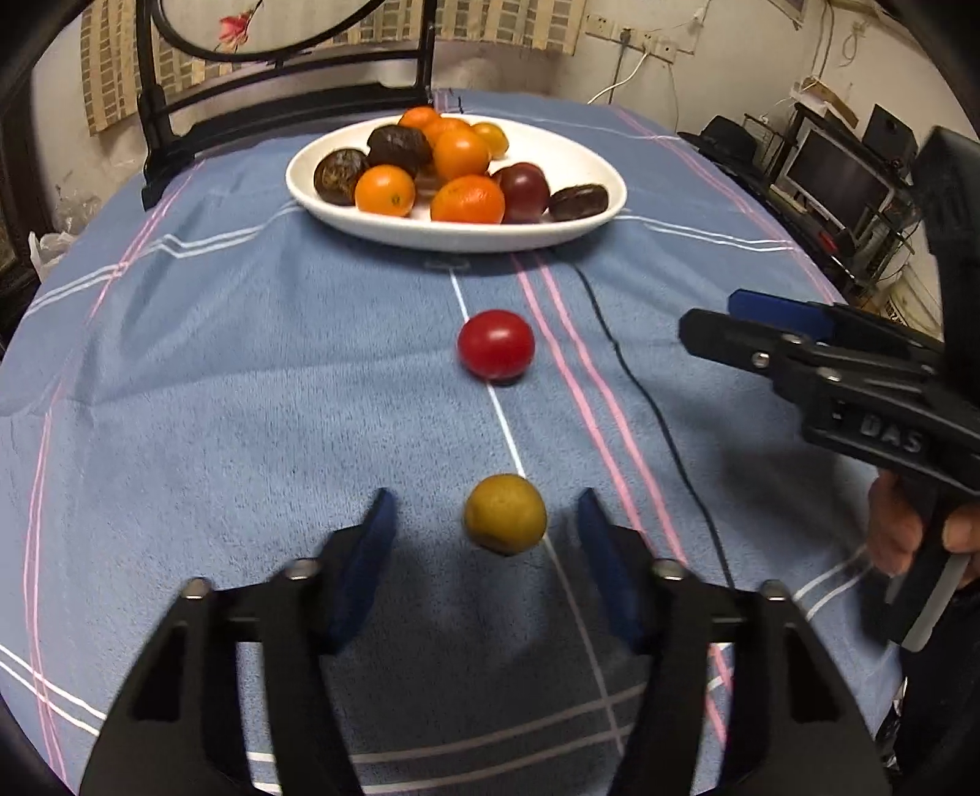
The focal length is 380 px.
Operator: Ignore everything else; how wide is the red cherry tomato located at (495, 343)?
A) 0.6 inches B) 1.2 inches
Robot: B
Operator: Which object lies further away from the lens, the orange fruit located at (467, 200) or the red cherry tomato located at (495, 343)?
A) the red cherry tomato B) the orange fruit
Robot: B
